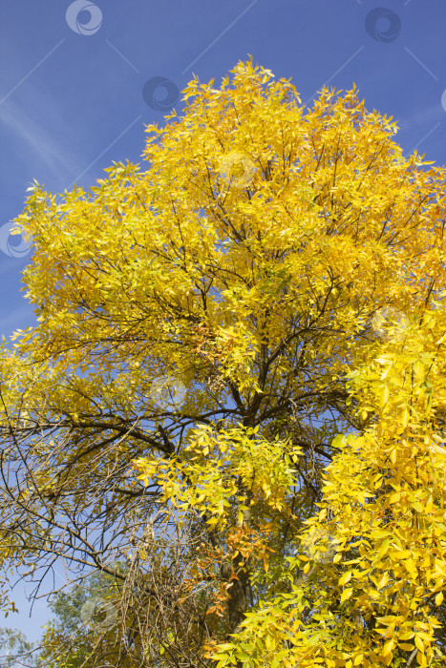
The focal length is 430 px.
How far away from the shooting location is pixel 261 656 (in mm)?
2664

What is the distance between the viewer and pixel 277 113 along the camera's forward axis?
16.4 feet

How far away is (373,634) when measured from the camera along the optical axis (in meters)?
3.01

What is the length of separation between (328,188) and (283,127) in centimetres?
106

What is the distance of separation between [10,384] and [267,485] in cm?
393

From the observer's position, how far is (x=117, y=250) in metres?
4.52

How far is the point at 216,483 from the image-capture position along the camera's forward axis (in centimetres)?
346

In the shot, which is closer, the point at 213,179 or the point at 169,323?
the point at 169,323

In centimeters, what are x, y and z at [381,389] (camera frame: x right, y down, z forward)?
(80, 28, 217)

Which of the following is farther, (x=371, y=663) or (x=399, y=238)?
(x=399, y=238)

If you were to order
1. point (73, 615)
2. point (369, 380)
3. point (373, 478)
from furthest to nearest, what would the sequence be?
point (73, 615)
point (369, 380)
point (373, 478)

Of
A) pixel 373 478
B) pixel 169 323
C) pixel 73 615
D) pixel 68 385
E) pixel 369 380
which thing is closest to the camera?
pixel 373 478

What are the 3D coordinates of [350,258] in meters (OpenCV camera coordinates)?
(1.34, -0.80, 4.51)

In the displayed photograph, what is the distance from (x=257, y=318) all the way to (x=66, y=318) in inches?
95.8

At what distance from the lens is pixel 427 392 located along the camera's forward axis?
2082mm

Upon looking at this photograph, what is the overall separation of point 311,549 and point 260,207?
3367 mm

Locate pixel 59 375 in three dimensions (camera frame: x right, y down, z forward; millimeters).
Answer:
(-2114, 538, 5555)

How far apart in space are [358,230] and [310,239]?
1.31 m

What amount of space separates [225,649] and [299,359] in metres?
3.70

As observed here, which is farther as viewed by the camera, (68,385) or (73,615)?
(73,615)

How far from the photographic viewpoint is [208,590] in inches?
153

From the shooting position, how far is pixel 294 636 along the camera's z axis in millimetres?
2854

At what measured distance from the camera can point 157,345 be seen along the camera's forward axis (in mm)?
5246
